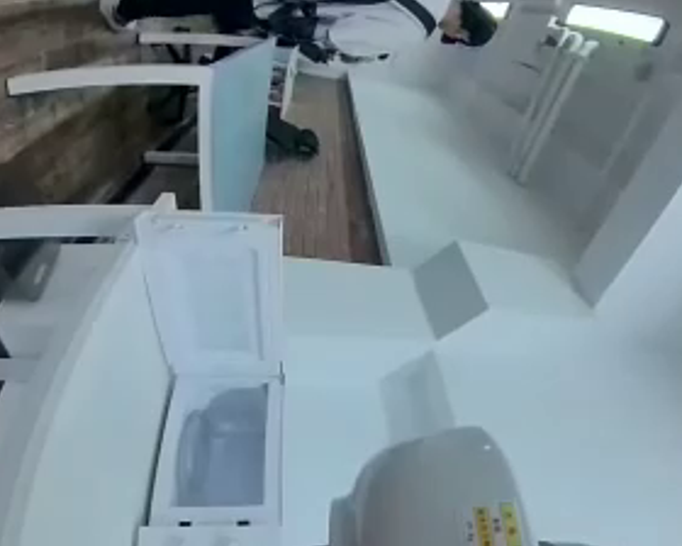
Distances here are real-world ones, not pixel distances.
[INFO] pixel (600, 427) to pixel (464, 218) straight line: 140.5 cm
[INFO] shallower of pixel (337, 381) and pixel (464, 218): pixel (337, 381)
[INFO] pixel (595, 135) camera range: 233.1 cm
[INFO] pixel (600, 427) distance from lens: 92.2 cm
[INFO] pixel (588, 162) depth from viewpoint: 237.9 cm
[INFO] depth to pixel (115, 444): 50.6 cm
